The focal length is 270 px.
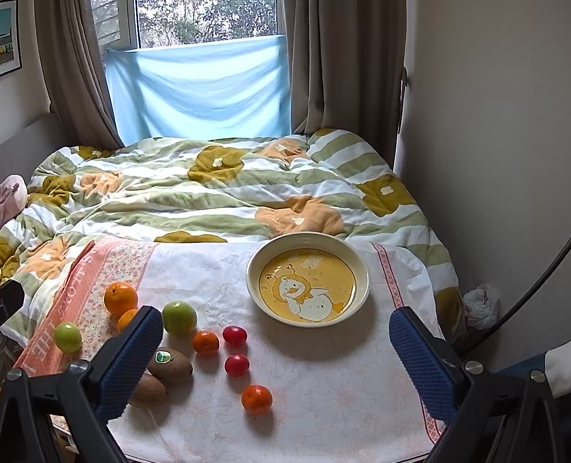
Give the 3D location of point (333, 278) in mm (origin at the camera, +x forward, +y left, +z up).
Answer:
(448, -82, -79)

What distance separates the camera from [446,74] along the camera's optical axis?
32.65 inches

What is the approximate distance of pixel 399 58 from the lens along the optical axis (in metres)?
1.093

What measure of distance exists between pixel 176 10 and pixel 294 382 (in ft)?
5.783

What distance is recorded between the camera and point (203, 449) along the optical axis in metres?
0.235

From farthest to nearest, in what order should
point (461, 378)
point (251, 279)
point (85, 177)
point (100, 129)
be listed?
point (100, 129), point (85, 177), point (251, 279), point (461, 378)

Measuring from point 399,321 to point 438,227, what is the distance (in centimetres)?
116.0

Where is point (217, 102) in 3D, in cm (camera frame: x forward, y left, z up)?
(144.1, 39.7, 76.9)

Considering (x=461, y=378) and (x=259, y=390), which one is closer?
(x=461, y=378)

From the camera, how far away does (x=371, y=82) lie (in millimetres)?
1210

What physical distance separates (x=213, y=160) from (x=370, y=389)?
3.382ft

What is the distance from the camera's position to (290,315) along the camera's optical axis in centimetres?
39.3

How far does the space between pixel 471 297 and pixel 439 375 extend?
865mm

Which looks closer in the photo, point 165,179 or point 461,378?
point 461,378

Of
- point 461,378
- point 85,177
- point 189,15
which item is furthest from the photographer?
point 189,15

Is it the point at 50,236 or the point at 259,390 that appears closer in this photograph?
the point at 259,390

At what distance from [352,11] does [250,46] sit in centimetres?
60.8

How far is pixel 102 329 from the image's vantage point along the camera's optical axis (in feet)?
1.160

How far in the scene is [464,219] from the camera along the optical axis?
87.4cm

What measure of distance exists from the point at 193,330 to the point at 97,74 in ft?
5.310

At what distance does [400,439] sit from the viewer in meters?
0.242

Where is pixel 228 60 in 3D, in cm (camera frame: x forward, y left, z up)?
(128.7, 31.3, 97.7)

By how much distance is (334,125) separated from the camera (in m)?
1.261
